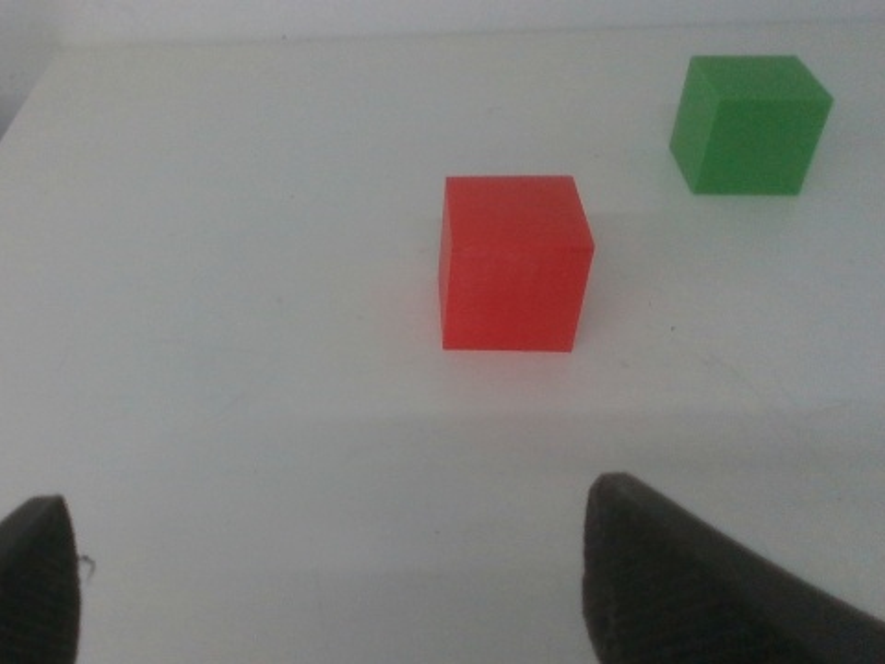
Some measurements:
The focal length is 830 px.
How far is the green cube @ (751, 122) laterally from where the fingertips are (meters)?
right 0.195 m
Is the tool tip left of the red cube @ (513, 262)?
yes
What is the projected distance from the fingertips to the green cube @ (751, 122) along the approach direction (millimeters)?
284 mm
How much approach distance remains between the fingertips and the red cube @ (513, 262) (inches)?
7.1 in
